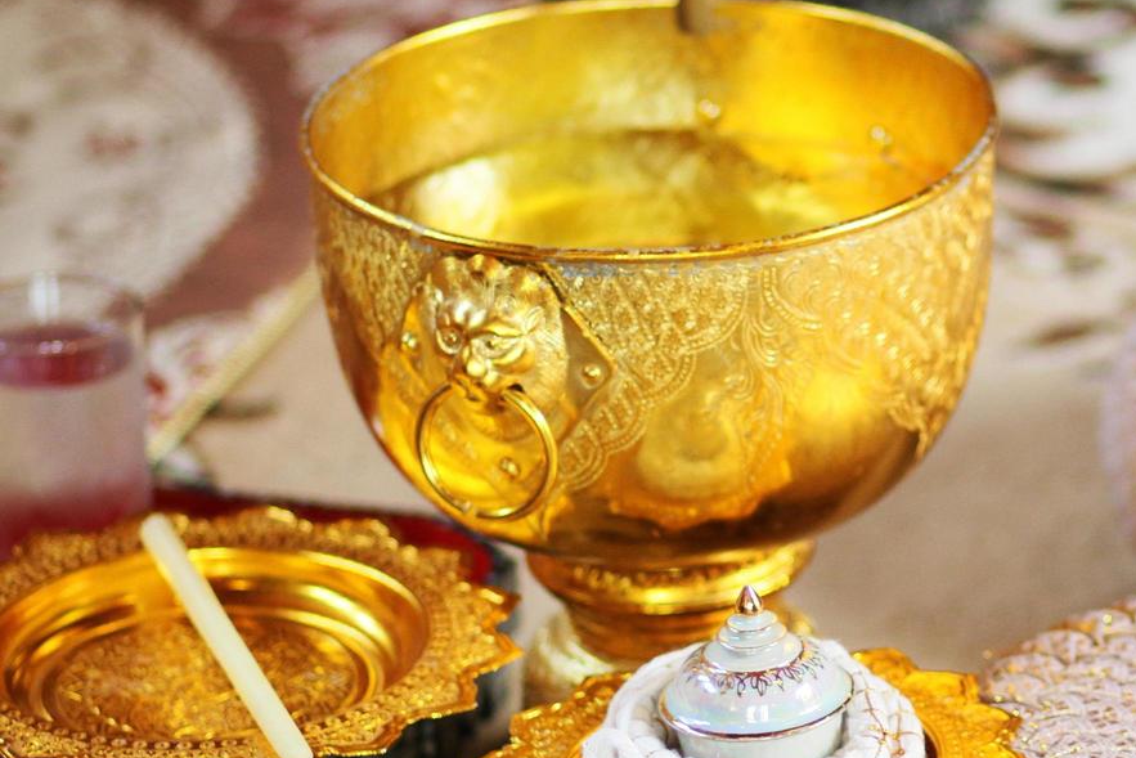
Between the ceramic lidded cup at <759, 696> and the white tapered candle at <225, 644>, the distance is 17.5cm.
